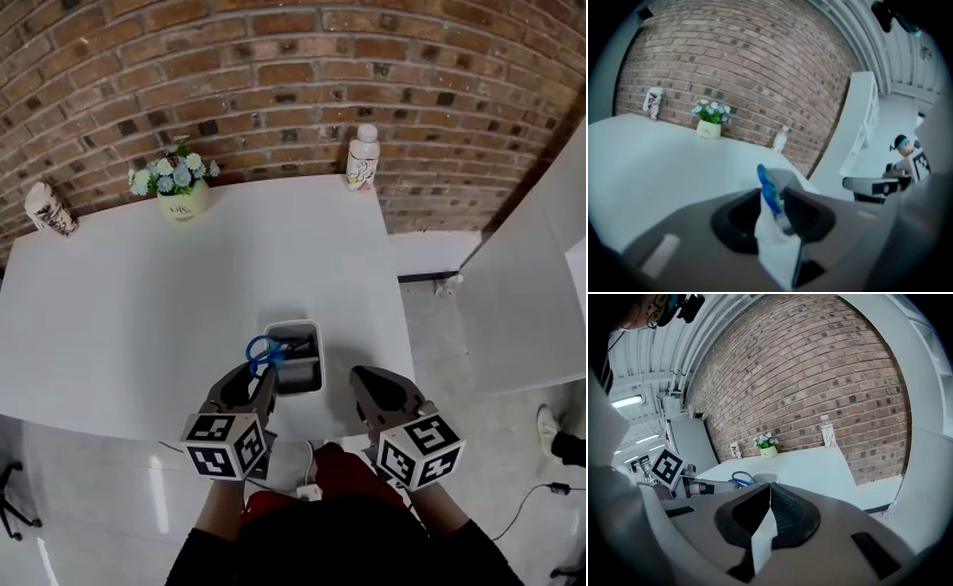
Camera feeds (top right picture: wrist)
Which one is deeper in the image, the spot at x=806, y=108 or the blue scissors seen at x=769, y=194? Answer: the spot at x=806, y=108
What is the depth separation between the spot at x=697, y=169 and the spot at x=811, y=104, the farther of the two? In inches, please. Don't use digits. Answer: seventeen inches
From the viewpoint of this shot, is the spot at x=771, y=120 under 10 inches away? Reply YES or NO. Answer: NO
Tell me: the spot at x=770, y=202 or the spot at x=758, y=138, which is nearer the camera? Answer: the spot at x=770, y=202
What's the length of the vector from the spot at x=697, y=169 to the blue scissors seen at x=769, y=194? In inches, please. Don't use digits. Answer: nine inches
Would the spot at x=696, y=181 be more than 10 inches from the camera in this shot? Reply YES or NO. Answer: NO
